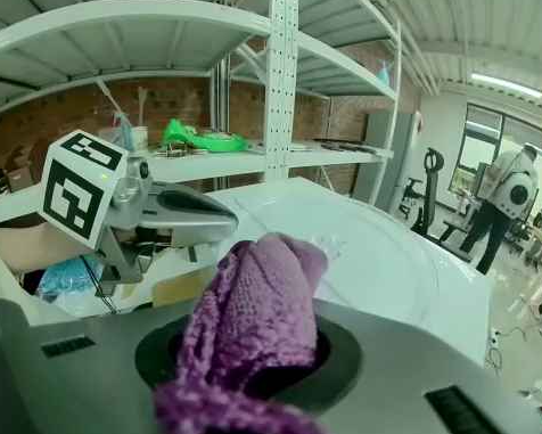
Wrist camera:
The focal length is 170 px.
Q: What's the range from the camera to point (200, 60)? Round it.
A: 0.59 meters
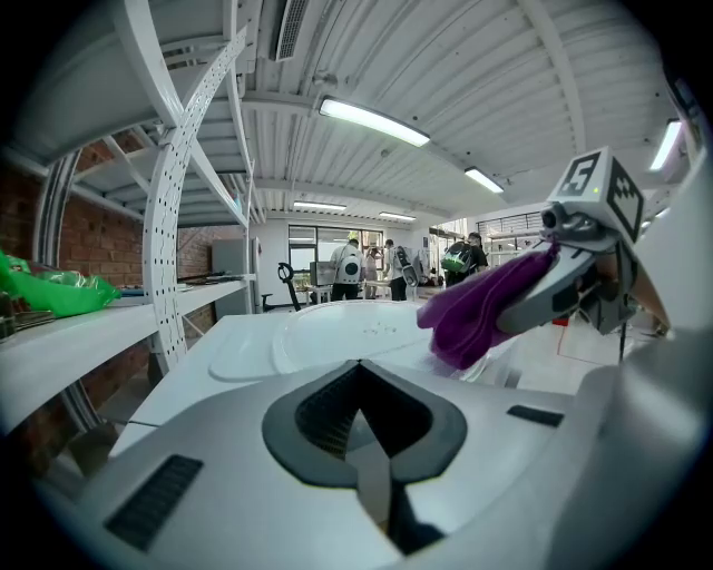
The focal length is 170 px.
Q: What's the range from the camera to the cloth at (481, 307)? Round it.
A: 0.12 meters
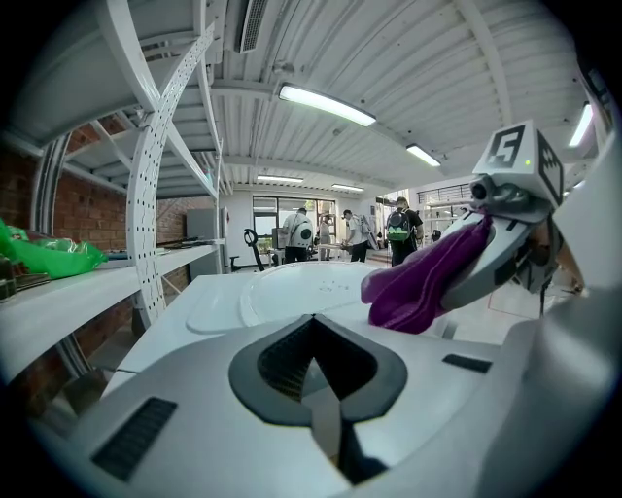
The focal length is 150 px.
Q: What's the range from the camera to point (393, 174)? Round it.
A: 3.88 meters
